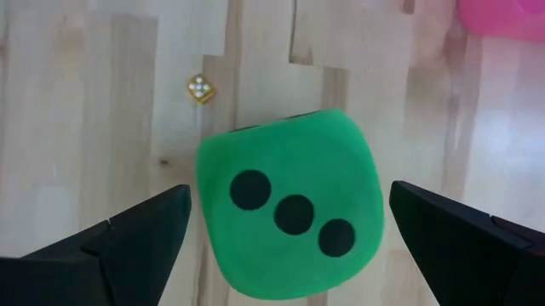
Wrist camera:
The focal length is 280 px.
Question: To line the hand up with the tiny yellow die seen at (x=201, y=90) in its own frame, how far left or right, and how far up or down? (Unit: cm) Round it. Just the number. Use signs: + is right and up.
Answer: [-6, +3]

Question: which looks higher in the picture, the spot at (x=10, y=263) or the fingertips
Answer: The fingertips.

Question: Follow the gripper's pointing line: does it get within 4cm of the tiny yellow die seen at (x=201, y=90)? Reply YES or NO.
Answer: NO.

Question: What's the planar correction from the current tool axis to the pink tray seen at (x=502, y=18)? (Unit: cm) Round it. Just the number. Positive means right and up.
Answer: [+14, +7]

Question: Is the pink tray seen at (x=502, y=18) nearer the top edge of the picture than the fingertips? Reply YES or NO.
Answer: YES.

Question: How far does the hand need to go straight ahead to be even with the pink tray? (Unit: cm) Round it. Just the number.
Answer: 11

